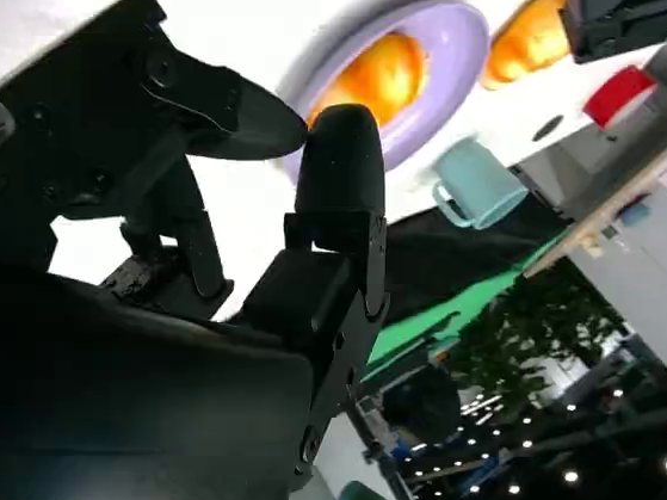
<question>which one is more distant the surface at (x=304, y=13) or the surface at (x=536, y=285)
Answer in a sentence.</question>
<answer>Between the surface at (x=536, y=285) and the surface at (x=304, y=13), the one that lies farther from the camera is the surface at (x=536, y=285).</answer>
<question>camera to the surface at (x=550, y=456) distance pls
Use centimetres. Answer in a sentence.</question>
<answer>The surface at (x=550, y=456) sits 485 centimetres from the camera.</answer>
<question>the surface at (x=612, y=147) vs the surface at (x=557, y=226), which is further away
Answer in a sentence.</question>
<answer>In this photo, of the surface at (x=612, y=147) and the surface at (x=557, y=226), the more distant one is the surface at (x=612, y=147).</answer>
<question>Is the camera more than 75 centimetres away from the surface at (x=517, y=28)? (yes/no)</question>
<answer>no</answer>
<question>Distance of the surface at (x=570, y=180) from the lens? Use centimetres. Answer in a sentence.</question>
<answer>From where the picture was taken, the surface at (x=570, y=180) is about 185 centimetres away.</answer>
